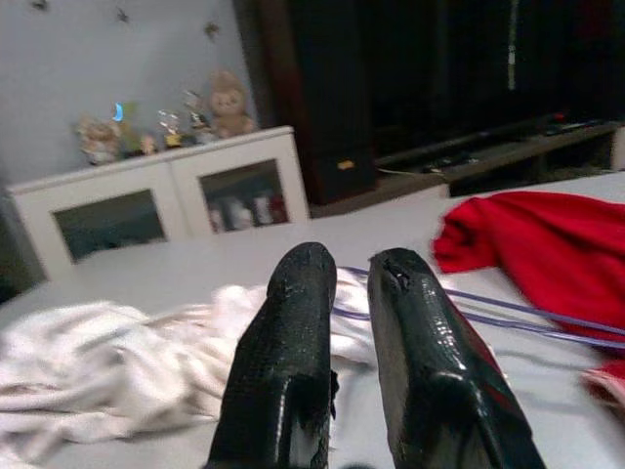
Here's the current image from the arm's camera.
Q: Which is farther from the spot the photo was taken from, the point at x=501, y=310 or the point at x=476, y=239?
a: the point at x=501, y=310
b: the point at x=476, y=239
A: b
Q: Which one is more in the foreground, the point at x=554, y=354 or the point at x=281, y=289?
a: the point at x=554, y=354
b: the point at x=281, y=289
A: b
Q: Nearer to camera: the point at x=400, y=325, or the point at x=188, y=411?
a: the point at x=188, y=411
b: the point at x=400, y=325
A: b
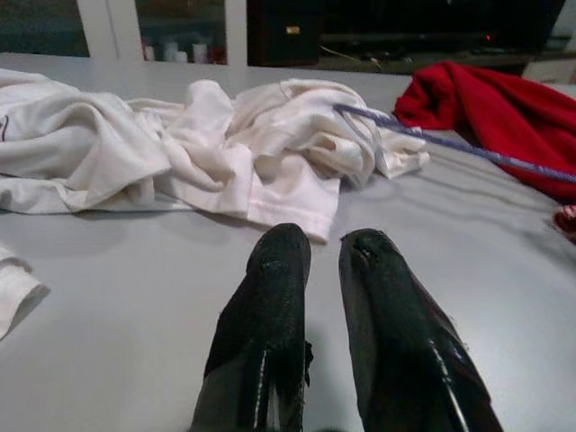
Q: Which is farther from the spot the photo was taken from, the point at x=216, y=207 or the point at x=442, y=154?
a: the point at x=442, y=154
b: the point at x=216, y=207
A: a
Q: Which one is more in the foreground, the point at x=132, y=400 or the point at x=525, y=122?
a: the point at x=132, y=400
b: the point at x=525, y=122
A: a
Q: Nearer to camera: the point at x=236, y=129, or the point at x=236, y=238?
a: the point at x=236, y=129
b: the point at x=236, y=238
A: b
